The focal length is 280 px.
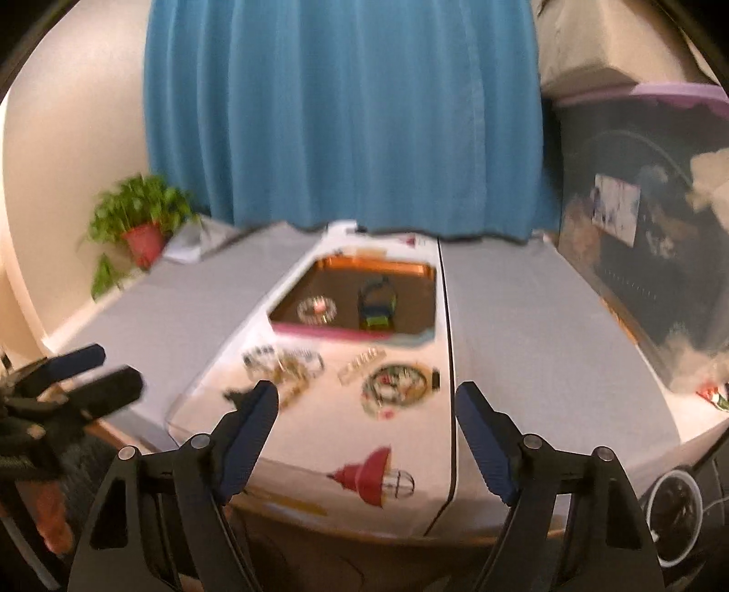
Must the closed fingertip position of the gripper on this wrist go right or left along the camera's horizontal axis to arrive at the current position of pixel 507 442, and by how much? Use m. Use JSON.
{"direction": "right", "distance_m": 0.042}

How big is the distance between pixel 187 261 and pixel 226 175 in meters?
0.30

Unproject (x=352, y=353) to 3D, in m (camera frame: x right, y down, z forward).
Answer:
(-0.016, 0.059, 0.363)

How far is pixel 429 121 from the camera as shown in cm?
53.9

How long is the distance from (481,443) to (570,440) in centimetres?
24.2

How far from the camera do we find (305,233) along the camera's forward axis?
805 mm

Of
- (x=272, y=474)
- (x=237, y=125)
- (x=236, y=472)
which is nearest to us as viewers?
(x=236, y=472)

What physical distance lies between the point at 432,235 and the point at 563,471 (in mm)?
753

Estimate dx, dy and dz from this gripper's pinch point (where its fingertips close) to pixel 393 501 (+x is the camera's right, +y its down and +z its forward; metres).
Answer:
(0.025, 0.141, 0.083)

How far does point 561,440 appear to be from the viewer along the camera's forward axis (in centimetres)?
21.8

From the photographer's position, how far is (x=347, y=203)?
2.525 feet

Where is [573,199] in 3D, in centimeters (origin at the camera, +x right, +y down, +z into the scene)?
(52.6, -27.4, 52.4)

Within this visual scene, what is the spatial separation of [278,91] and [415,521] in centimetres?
96.6

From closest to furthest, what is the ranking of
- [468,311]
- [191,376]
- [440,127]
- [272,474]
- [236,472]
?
[236,472]
[272,474]
[191,376]
[468,311]
[440,127]

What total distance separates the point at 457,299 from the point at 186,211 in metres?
0.73

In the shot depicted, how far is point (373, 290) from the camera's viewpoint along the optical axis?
0.40m

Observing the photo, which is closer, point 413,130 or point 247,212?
point 413,130

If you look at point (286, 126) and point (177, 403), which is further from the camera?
point (286, 126)

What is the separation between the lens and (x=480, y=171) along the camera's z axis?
0.57 m

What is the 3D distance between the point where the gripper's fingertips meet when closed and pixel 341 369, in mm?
216

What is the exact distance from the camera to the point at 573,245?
563mm

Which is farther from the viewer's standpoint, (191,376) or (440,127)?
(440,127)

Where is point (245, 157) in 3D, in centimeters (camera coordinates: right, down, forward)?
(-35.0, -44.3, 68.4)

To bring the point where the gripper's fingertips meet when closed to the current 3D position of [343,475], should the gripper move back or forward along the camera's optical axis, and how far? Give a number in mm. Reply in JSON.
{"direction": "forward", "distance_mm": 92}

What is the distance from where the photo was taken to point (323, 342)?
1.258 feet

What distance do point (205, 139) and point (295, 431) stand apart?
2.790 feet

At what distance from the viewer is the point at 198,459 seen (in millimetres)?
60
